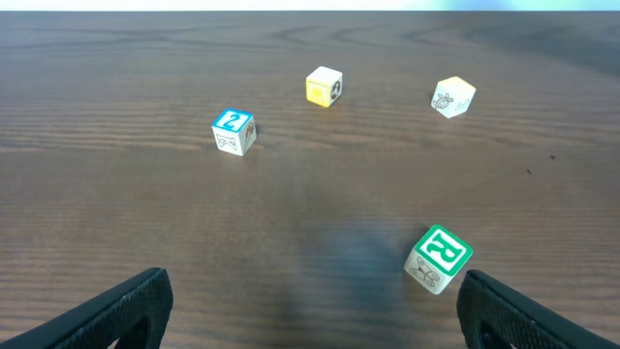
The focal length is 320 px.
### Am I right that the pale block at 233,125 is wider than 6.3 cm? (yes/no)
no

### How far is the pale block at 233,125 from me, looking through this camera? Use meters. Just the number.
0.287

